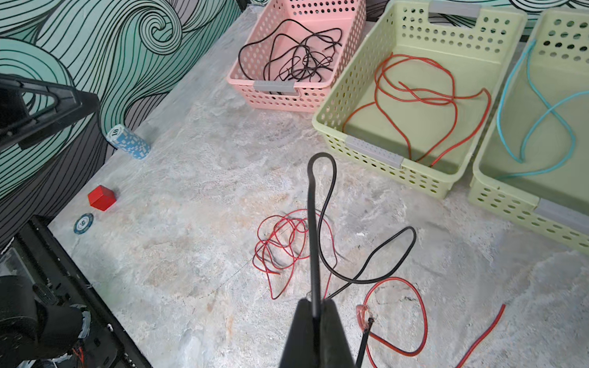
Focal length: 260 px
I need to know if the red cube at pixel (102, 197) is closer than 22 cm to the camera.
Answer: nope
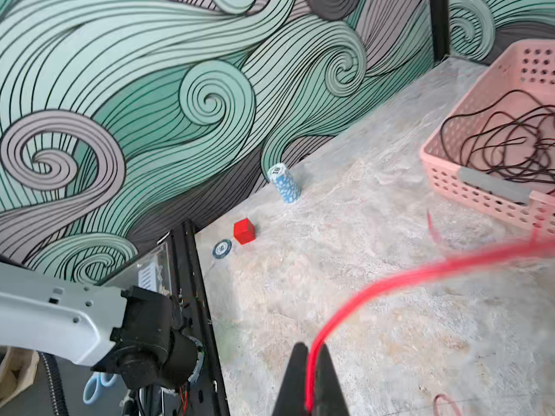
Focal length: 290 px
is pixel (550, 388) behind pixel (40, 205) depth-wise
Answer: nope
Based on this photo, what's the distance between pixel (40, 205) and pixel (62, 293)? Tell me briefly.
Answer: It comes to 34 cm.
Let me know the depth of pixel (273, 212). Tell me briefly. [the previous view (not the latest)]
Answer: Approximately 43 cm.
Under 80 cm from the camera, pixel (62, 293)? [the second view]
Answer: yep
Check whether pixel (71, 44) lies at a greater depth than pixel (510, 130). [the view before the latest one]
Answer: yep
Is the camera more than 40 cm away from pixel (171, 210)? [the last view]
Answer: yep
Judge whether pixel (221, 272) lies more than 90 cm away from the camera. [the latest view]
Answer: nope
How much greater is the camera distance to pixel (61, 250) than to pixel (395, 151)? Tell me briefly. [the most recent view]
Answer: Around 11 cm, I think.
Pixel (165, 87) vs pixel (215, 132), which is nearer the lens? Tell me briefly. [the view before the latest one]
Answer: Pixel (215, 132) is nearer.
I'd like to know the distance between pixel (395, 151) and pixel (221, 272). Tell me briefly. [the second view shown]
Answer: Just about 39 cm.
